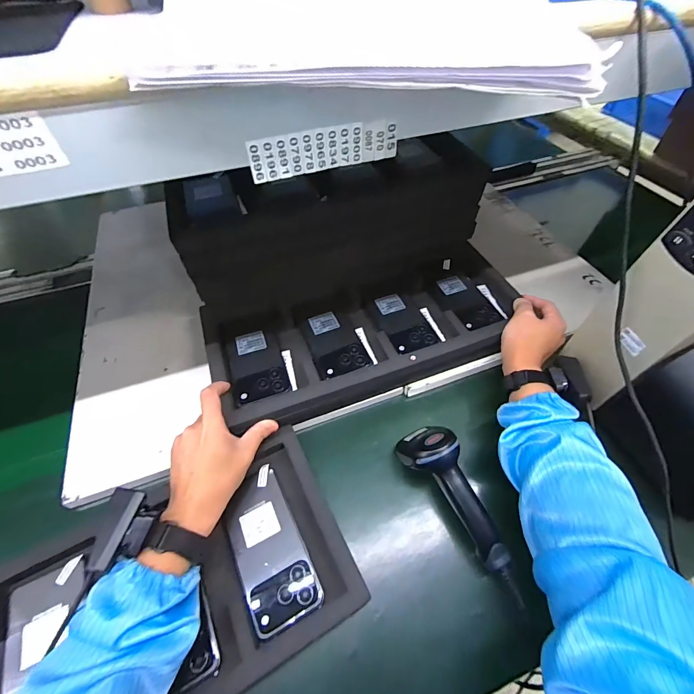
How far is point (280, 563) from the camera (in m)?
0.382
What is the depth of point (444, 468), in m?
0.374
